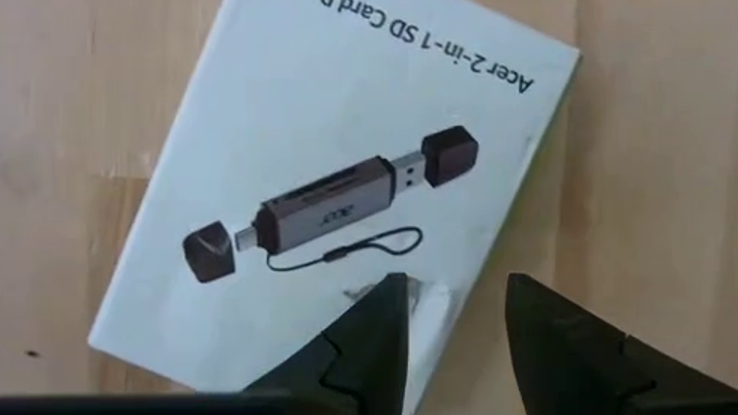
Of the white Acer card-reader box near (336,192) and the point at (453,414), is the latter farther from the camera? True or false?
true
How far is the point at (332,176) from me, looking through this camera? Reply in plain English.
135 mm from the camera.
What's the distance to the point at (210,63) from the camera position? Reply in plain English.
The point at (210,63) sits about 135 mm away.
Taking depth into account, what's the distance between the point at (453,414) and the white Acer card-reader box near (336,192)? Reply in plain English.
I'd say 85 mm.
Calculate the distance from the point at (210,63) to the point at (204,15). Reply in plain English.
roughly 28 mm
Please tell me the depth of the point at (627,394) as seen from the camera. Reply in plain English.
About 55 mm.
